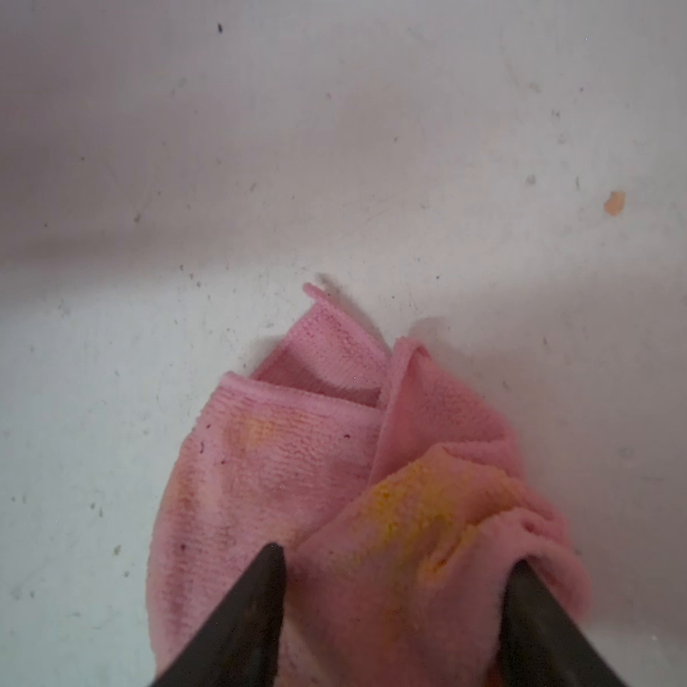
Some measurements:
(1) How far do I shift left or right to line up with the pink cloth at (305, 451)? I need it in centimetres.
Solution: 2.9 left
(2) Going 8 centimeters along the direction the fingers point: short of the pink cloth at (305, 451) still?
Solution: No
(3) Using the camera on my hand, how far up or down is the pink cloth at (305, 451) from where I point? I need it in centimetres.
Solution: 0.1 up
